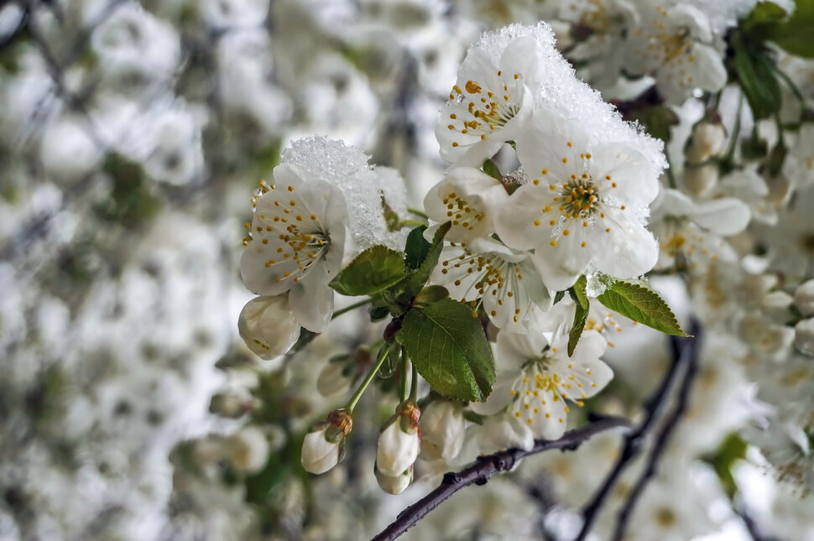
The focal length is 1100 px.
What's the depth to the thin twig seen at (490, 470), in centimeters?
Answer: The camera is 17.1 centimeters from the thin twig seen at (490, 470).
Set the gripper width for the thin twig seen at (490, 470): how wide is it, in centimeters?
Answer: Close to 0.3 centimeters.
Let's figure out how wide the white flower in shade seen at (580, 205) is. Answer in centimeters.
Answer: Best guess: 2.5 centimeters.
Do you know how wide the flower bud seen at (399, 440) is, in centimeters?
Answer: Approximately 0.6 centimeters.
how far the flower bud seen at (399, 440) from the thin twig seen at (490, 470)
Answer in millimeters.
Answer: 20 millimeters
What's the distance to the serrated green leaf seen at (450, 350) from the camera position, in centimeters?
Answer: 15.4 centimeters, roughly.
